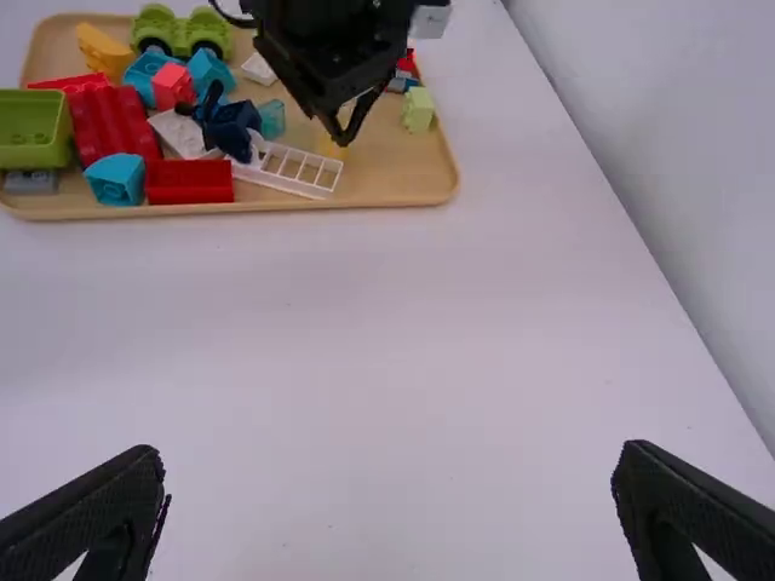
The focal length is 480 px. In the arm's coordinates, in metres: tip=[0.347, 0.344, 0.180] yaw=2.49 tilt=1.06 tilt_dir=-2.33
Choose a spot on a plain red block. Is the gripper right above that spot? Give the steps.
Plain red block: at (189, 182)
Going straight down, the gripper lands at: (323, 565)
Gap right in the picture ≈ -0.126 m
Gap up in the picture ≈ 0.256 m
Picture right, in the arm's axes = (cos(yaw), sin(yaw)) = (cos(2.49), sin(2.49)) = (-0.795, 0.606)
Picture up, in the arm's axes = (-sin(yaw), cos(yaw)) = (-0.606, -0.795)
Move = gap right × picture right + gap up × picture up = -0.126 × (-0.795, 0.606) + 0.256 × (-0.606, -0.795) = (-0.055, -0.280) m
Target = tip + move = (0.347, 0.344) + (-0.055, -0.280) = (0.292, 0.064) m
Distance to move = √((-0.055)² + (-0.280)²) = 0.285 m
Lined up (within 0.02 m)? 0.285 ≥ 0.02, so no
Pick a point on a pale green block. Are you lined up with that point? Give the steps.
Pale green block: at (418, 109)
Going straight down, the gripper lands at: (323, 565)
Gap right in the picture ≈ 0.060 m
Gap up in the picture ≈ 0.386 m
Picture right, in the arm's axes = (cos(yaw), sin(yaw)) = (cos(2.49), sin(2.49)) = (-0.795, 0.606)
Picture up, in the arm's axes = (-sin(yaw), cos(yaw)) = (-0.606, -0.795)
Move = gap right × picture right + gap up × picture up = 0.060 × (-0.795, 0.606) + 0.386 × (-0.606, -0.795) = (-0.282, -0.271) m
Target = tip + move = (0.347, 0.344) + (-0.282, -0.271) = (0.065, 0.073) m
Distance to move = √((-0.282)² + (-0.271)²) = 0.391 m
Lined up (within 0.02 m)? 0.391 ≥ 0.02, so no
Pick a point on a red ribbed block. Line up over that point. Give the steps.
Red ribbed block: at (113, 125)
Going straight down, the gripper lands at: (323, 565)
Gap right in the picture ≈ -0.196 m
Gap up in the picture ≈ 0.305 m
Picture right, in the arm's axes = (cos(yaw), sin(yaw)) = (cos(2.49), sin(2.49)) = (-0.795, 0.606)
Picture up, in the arm's axes = (-sin(yaw), cos(yaw)) = (-0.606, -0.795)
Move = gap right × picture right + gap up × picture up = -0.196 × (-0.795, 0.606) + 0.305 × (-0.606, -0.795) = (-0.029, -0.361) m
Target = tip + move = (0.347, 0.344) + (-0.029, -0.361) = (0.318, -0.017) m
Distance to move = √((-0.029)² + (-0.361)²) = 0.362 m
Lined up already (within 0.02 m)? 0.362 ≥ 0.02, so no
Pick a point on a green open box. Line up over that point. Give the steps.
Green open box: at (35, 128)
Going straight down, the gripper lands at: (323, 565)
Gap right in the picture ≈ -0.249 m
Gap up in the picture ≈ 0.290 m
Picture right, in the arm's axes = (cos(yaw), sin(yaw)) = (cos(2.49), sin(2.49)) = (-0.795, 0.606)
Picture up, in the arm's axes = (-sin(yaw), cos(yaw)) = (-0.606, -0.795)
Move = gap right × picture right + gap up × picture up = -0.249 × (-0.795, 0.606) + 0.290 × (-0.606, -0.795) = (0.022, -0.381) m
Target = tip + move = (0.347, 0.344) + (0.022, -0.381) = (0.369, -0.037) m
Distance to move = √(0.022² + (-0.381)²) = 0.382 m
Lined up already (within 0.02 m)? 0.382 ≥ 0.02, so no
